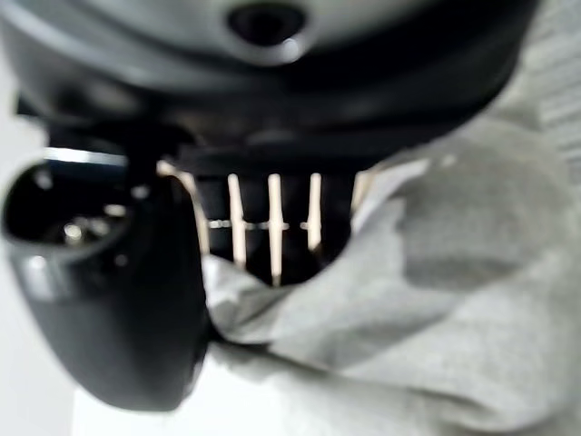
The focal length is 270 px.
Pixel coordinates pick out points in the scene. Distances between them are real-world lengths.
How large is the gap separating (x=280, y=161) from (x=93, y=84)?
44mm

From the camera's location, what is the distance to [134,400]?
85 millimetres

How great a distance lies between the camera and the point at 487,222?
0.098m

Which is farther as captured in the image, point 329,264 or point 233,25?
point 329,264

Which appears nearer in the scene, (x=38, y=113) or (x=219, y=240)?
(x=38, y=113)

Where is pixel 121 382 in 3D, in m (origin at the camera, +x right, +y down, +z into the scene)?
(-0.048, 0.044, 0.078)

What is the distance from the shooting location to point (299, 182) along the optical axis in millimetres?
103

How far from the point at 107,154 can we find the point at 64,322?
3.9cm

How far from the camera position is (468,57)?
0.047 metres

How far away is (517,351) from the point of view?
84 millimetres

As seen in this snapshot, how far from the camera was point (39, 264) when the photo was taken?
54mm

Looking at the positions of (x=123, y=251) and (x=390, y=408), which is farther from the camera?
(x=390, y=408)

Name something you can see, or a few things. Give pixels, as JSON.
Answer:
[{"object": "cloth", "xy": [408, 310]}]

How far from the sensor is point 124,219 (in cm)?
6.2

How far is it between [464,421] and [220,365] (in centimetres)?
8.4

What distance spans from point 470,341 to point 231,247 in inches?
3.81

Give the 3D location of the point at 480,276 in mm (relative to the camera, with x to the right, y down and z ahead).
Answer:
(65, 17, 93)

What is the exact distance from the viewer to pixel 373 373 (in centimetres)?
9.6
